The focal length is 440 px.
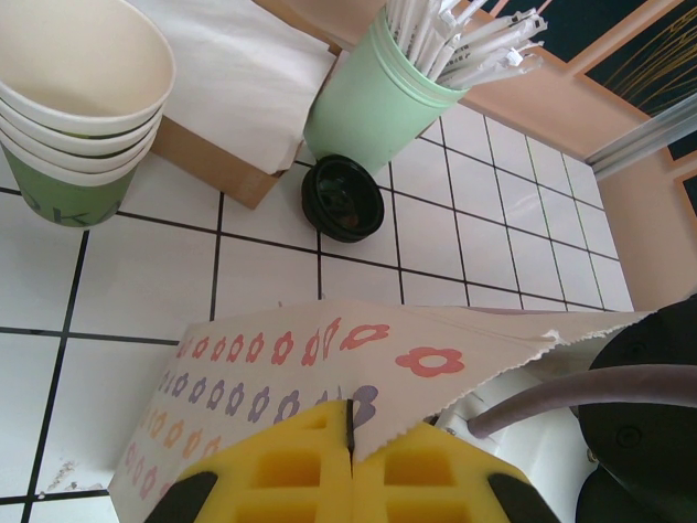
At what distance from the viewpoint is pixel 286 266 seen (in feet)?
1.340

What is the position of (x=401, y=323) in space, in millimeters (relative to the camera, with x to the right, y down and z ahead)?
(14, 16, 114)

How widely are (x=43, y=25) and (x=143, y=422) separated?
0.748 feet

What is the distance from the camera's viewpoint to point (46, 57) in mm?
222

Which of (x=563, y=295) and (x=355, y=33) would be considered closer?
(x=355, y=33)

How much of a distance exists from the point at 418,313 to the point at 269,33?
1.376ft

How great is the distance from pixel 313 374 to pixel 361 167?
13.99 inches

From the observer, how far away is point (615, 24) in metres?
0.600

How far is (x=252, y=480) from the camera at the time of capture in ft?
0.210

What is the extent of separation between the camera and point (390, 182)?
52.4cm

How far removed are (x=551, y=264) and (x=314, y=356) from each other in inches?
23.47

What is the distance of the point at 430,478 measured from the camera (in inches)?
2.83

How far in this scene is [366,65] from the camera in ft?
1.260

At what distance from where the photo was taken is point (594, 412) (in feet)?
0.379

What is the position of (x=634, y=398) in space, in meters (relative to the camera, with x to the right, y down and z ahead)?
(0.057, 0.027, 0.086)

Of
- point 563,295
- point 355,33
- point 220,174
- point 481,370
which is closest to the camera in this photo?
point 481,370

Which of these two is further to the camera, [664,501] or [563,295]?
[563,295]
